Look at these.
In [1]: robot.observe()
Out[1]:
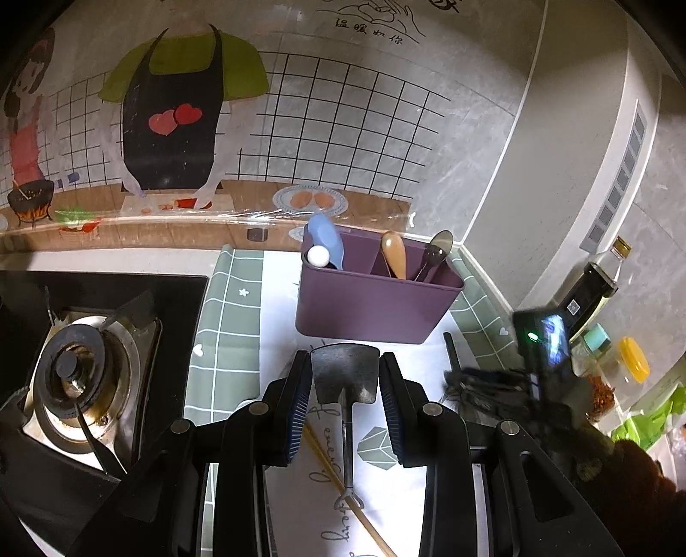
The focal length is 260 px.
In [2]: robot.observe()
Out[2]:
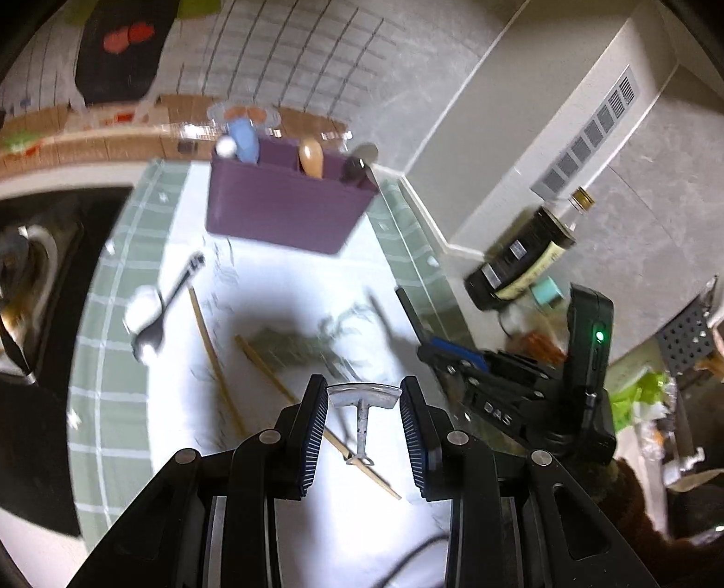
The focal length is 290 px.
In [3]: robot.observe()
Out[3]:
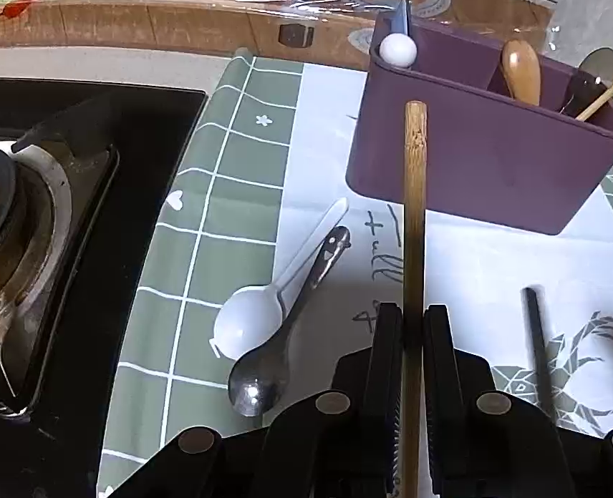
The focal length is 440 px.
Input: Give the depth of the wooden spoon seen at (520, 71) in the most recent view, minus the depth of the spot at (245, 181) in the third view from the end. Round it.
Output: -8 cm
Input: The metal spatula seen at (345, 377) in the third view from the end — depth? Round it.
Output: 13 cm
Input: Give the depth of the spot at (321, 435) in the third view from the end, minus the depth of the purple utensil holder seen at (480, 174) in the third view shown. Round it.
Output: -4 cm
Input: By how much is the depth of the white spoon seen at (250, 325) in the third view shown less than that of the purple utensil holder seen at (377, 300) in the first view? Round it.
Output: 4 cm
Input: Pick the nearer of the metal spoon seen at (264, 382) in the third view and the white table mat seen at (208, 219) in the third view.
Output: the metal spoon
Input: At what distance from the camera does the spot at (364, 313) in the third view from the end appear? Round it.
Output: 30 cm
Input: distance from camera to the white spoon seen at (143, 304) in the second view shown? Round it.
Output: 21 cm
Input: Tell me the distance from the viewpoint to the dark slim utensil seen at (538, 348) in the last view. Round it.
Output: 25 cm
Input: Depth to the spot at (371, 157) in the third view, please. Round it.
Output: 28 cm
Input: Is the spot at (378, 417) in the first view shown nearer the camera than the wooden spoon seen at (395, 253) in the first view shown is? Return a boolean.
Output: true
